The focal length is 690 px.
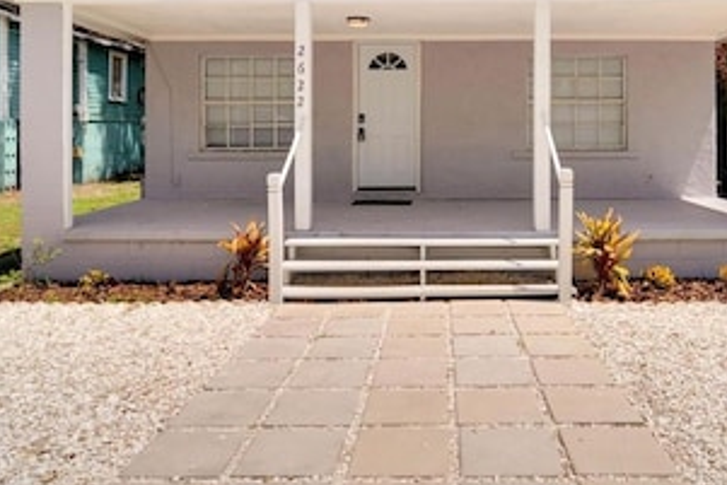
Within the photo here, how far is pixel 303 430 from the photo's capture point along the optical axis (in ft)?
12.9

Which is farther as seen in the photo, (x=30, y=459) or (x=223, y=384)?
(x=223, y=384)

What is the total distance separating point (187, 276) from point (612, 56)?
21.4 feet

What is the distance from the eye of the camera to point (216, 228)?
7472mm

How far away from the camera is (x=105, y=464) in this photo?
3641 millimetres

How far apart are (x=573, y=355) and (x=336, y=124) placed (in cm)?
582

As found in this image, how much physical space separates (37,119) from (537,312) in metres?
5.29

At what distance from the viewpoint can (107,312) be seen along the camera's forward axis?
6389mm

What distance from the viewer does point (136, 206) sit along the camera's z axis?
31.3 feet

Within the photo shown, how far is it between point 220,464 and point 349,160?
22.0 ft

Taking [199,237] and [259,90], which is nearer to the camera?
[199,237]

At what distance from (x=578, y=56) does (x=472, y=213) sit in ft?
10.00

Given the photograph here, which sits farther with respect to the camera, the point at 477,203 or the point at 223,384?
the point at 477,203

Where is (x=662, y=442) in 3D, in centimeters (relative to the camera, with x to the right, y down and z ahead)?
(157, 103, 360)

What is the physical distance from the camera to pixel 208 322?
6.05 metres

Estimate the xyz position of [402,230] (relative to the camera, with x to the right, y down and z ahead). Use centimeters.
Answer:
(43, -15, 730)

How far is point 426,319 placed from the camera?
588 centimetres

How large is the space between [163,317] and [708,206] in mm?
6921

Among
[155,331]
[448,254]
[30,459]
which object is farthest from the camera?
[448,254]

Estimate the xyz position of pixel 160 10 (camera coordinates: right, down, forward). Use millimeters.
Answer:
(-2287, -2653, 7724)

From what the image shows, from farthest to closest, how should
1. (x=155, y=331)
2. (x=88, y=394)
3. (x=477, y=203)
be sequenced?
(x=477, y=203)
(x=155, y=331)
(x=88, y=394)

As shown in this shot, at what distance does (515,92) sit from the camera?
9.51 metres

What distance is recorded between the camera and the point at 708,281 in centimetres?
675
